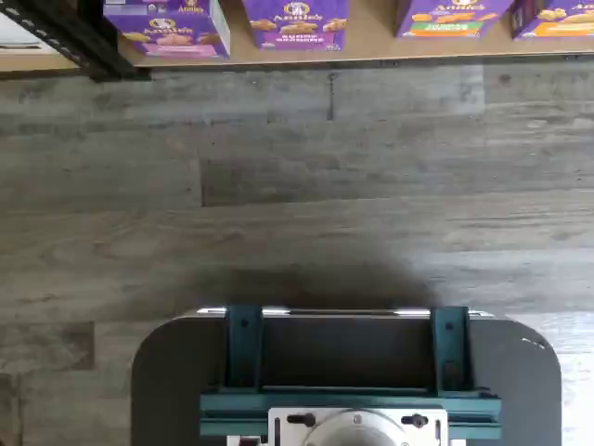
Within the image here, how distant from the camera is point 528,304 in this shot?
975mm

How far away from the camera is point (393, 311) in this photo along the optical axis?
0.688m

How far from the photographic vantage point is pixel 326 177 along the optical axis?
3.237 feet

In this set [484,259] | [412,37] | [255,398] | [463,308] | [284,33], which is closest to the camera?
[255,398]

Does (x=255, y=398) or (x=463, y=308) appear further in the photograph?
(x=463, y=308)

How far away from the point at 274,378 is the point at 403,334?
159mm

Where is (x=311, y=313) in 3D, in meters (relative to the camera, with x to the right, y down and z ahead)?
(0.008, 0.098, 0.678)

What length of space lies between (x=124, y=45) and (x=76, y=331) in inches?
19.51

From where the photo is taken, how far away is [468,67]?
38.82 inches

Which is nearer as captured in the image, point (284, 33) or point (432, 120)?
point (284, 33)

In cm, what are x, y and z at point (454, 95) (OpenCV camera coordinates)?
(26.1, -24.1, 98.5)

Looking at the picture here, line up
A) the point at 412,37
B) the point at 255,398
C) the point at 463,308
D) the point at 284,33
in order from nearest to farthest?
the point at 255,398, the point at 463,308, the point at 284,33, the point at 412,37

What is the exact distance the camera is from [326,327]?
25.79 inches

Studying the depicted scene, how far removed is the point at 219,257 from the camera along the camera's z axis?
990mm

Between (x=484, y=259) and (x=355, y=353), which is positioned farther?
(x=484, y=259)

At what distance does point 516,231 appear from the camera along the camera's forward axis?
97.7 cm

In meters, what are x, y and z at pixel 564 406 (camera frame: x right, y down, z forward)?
(0.445, 0.297, 0.965)

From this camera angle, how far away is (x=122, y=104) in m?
1.000

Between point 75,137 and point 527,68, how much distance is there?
805mm

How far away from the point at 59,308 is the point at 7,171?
26.0 centimetres

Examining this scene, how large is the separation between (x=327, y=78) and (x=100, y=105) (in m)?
0.405

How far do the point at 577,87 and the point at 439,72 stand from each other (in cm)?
24.0

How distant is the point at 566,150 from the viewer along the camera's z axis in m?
0.978
